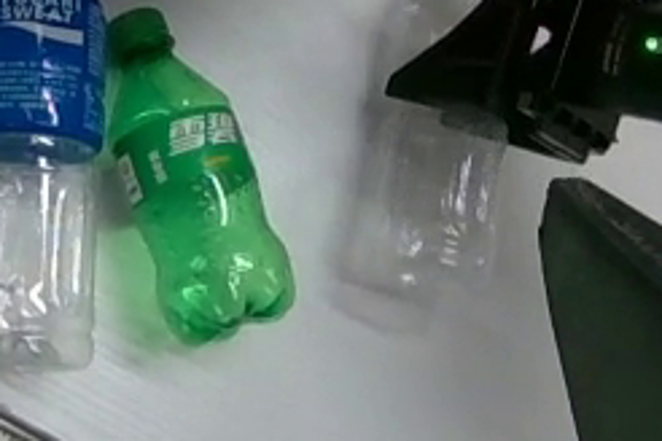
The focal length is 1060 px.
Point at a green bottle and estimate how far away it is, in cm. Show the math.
Pixel: (178, 149)
Opposite edges: (134, 12), (238, 326)
Size in the image = sqrt((238 - 134)^2 + (326 - 12)^2) = 331 px
Actual size: about 15.7 cm
Distance from the camera = focal length * actual size / size in the image = 1060 * 15.7 / 331 = 50.3 cm
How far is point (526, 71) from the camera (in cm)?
49.9
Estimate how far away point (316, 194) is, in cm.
55.9
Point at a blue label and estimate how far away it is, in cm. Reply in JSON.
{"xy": [36, 41], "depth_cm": 45.3}
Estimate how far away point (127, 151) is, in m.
0.485
